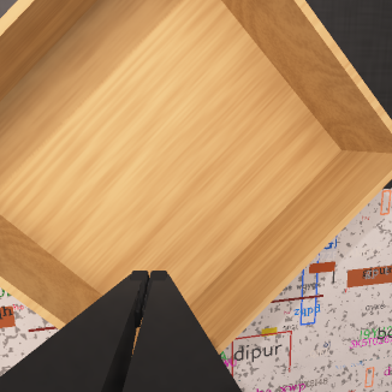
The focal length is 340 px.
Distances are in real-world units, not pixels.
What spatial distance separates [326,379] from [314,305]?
0.338ft

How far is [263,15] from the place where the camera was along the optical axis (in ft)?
0.930

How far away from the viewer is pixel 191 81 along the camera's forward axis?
1.057 feet

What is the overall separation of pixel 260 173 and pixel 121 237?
154 millimetres

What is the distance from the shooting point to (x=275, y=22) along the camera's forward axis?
10.96 inches

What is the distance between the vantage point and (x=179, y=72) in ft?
1.046

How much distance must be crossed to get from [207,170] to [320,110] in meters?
0.122

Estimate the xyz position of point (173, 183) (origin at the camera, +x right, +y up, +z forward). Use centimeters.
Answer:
(-2.2, 1.2, 33.5)

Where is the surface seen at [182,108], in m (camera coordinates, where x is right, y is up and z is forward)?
(-0.013, 0.082, 0.325)

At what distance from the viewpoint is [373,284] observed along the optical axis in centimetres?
40.8

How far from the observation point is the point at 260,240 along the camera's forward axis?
1.150 ft

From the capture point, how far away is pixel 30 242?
0.310 m

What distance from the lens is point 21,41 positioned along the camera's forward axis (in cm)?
23.8

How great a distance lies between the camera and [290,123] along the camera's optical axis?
349 mm

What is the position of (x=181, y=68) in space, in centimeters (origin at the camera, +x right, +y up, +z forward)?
(-1.4, 11.7, 31.8)
